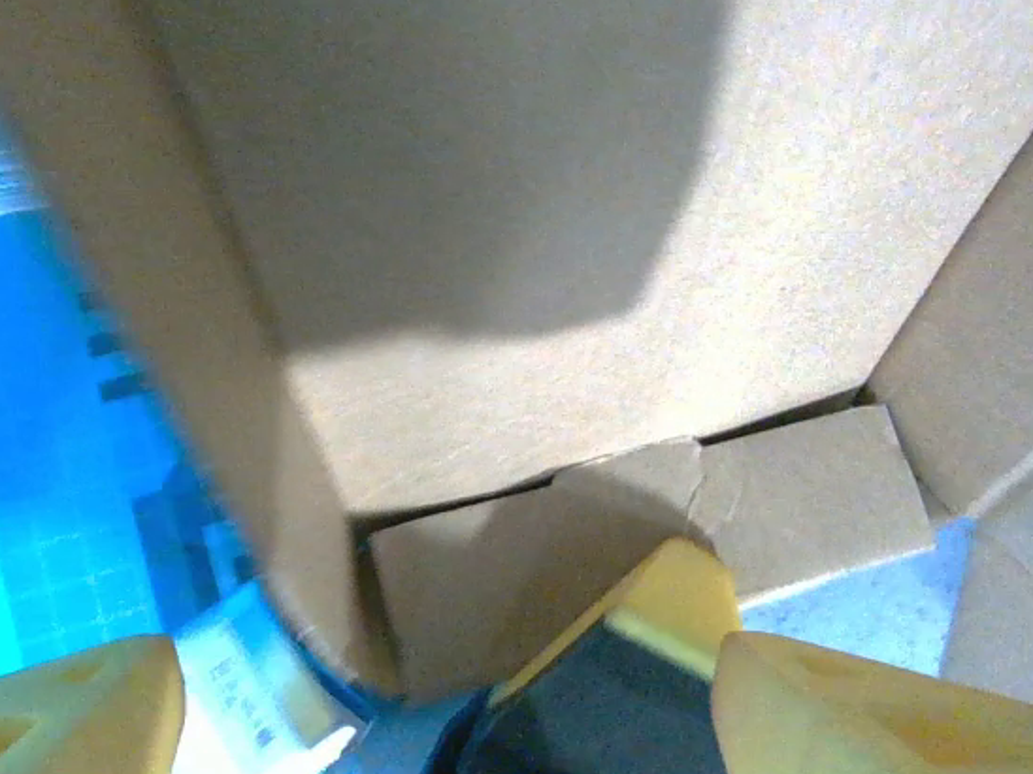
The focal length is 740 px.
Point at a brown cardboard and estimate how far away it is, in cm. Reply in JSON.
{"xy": [803, 503], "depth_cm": 18.4}
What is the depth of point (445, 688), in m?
0.171
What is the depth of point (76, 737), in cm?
6.9
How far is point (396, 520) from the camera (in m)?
0.174
